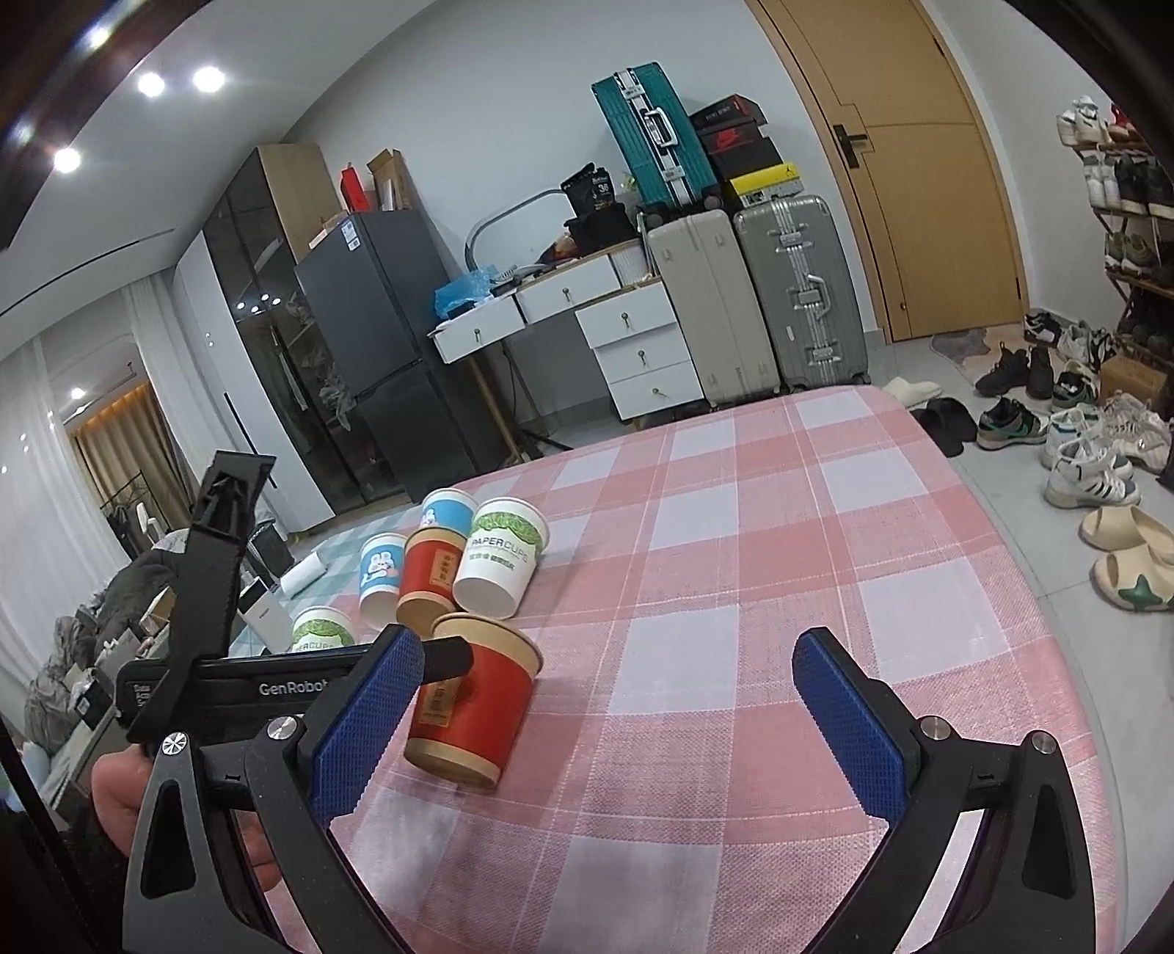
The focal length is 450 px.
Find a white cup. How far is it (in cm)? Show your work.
Pixel: (499, 561)
Edges: (466, 546), (534, 568)
Size in pixels = √((534 - 466)² + (568 - 546)²) = 71 px
Physical size ≈ 5.9 cm
Distance from the camera = focal length · physical size / size in pixels = 450 · 5.9 / 71 = 37.4 cm
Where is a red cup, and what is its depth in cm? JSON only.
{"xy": [434, 551], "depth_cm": 37.6}
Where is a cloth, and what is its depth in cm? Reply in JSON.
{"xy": [670, 803], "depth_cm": 17.9}
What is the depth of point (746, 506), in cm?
36.1
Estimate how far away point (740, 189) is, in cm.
130.6
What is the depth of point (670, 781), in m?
0.189
